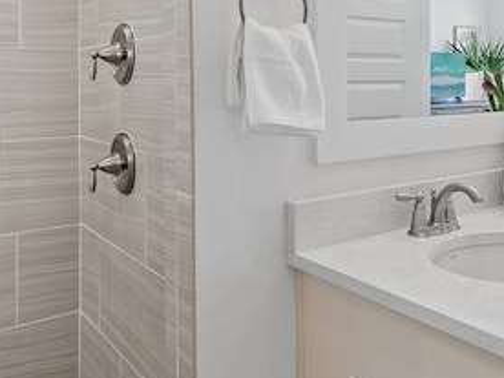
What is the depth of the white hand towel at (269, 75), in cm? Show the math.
Edge pixels: (250, 16), (250, 127)
Physical span ≈ 21.4 cm
Span in pixels = 127 - 16 = 111 px
Focal length ≈ 580 px
Distance from the camera = focal length * physical span / span in pixels = 580 * 21.4 / 111 = 111.8 cm
